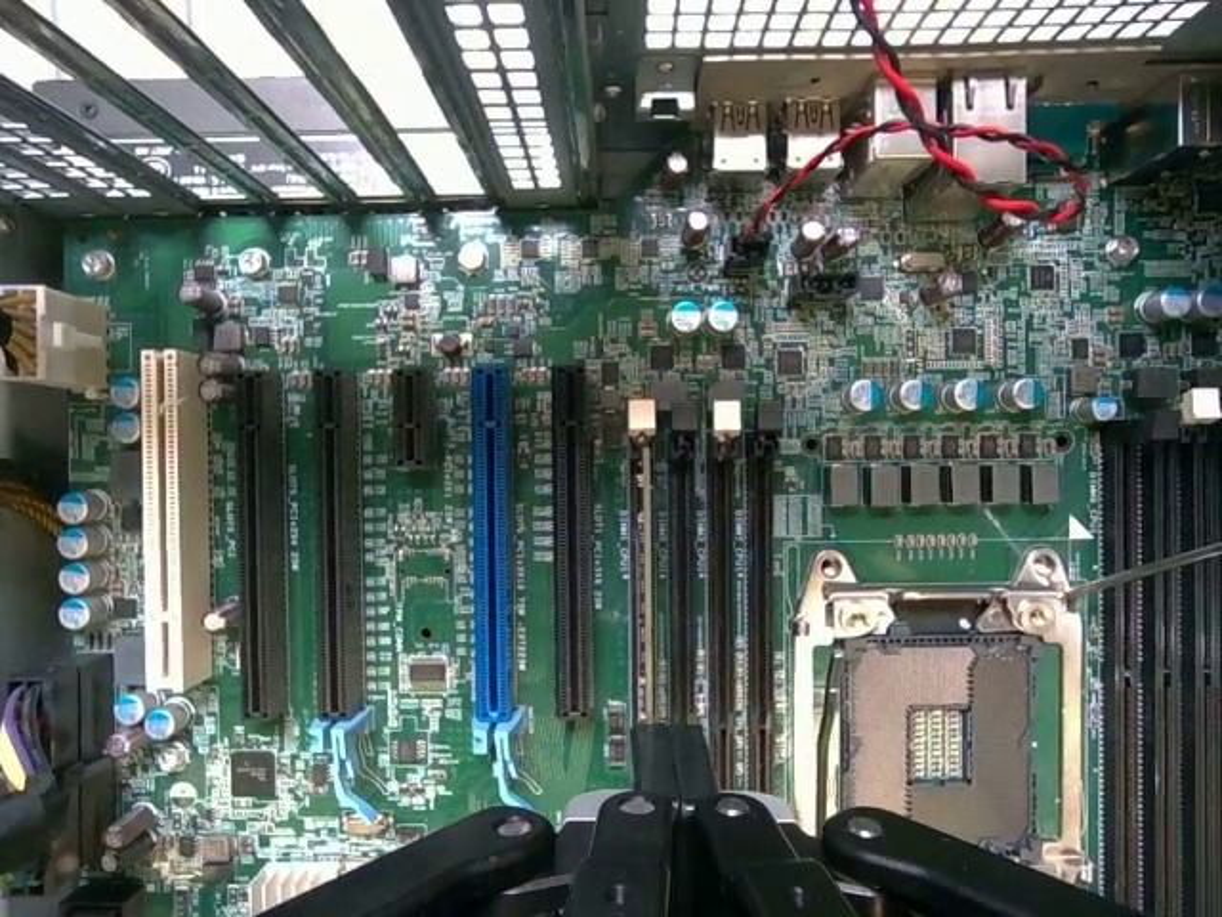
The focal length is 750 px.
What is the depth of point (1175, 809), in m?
0.197
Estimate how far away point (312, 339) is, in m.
0.199
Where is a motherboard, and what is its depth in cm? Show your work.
Pixel: (468, 495)
Edge pixels: (73, 561), (1140, 527)
Size in pixels = √((1140 - 73)² + (561 - 527)²) = 1068 px
Real size ≈ 28.0 cm
Depth = focal length · real size / size in pixels = 750 · 28.0 / 1068 = 19.7 cm
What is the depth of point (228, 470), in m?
0.200
